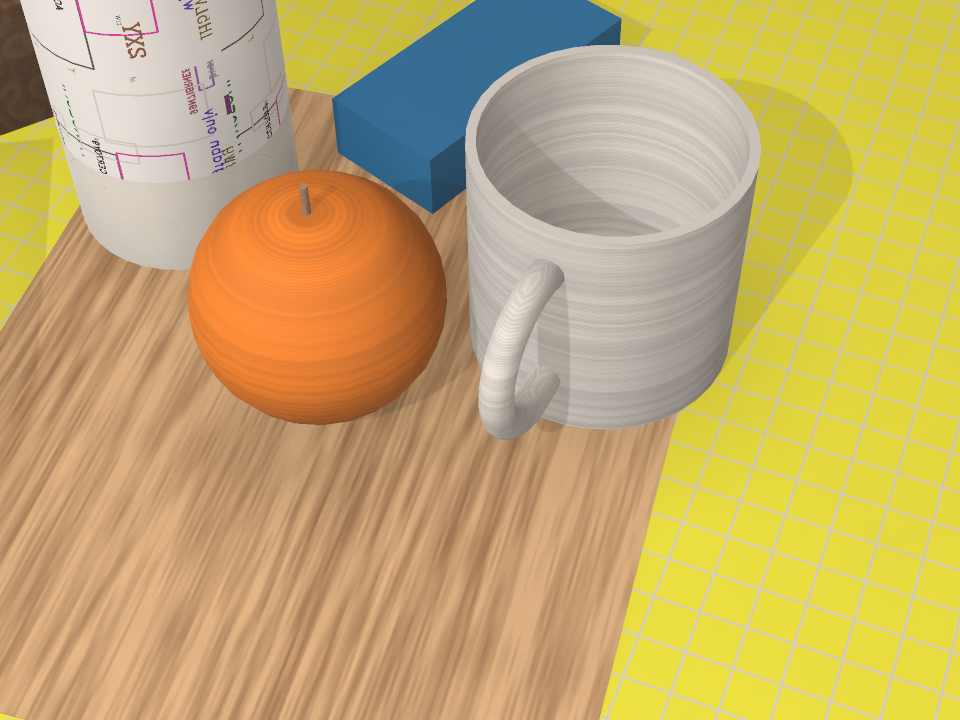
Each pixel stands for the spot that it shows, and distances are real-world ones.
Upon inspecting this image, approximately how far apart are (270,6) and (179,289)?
3.91 inches

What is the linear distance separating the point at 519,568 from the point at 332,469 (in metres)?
0.066

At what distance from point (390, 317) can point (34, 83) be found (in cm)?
20.2

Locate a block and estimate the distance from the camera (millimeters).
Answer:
(444, 85), 543 millimeters

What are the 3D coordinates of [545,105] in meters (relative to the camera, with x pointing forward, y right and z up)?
(0.477, 0.020, 0.078)

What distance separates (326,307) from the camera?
0.429 meters

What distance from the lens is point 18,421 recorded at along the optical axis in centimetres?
48.2

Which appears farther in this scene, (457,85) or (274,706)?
(457,85)

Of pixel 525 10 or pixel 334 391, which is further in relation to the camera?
pixel 525 10

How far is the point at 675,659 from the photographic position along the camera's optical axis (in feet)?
1.401

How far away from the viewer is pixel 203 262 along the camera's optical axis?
44.5cm

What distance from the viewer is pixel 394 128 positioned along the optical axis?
20.84 inches

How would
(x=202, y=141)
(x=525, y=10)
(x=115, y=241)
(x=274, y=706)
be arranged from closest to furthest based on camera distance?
(x=274, y=706) → (x=202, y=141) → (x=115, y=241) → (x=525, y=10)

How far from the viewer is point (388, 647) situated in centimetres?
43.0

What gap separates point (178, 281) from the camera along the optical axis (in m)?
0.519

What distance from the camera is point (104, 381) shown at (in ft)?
1.615

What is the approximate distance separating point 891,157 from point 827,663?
207 mm

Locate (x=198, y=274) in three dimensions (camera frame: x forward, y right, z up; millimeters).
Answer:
(447, -81, 24)
